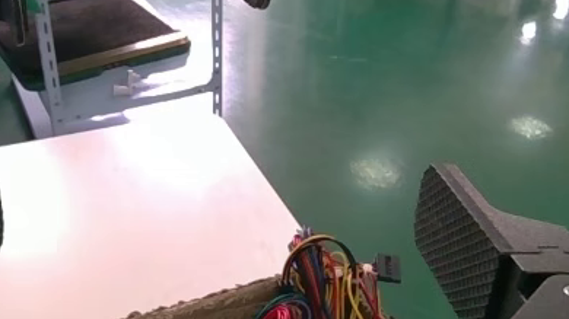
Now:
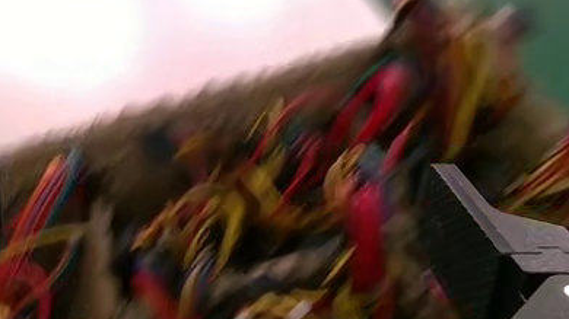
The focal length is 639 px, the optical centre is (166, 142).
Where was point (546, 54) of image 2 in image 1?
hidden
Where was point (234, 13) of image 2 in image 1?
[164, 217]
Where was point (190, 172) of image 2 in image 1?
out of view
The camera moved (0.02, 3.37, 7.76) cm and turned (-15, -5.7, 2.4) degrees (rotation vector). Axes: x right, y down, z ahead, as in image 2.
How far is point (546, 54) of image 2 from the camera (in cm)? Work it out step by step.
In image 1: hidden, so can't triangulate
Depth by eye: about 145.6 cm
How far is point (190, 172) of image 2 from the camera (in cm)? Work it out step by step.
In image 1: out of view, so can't triangulate
Depth by eye: about 34.6 cm
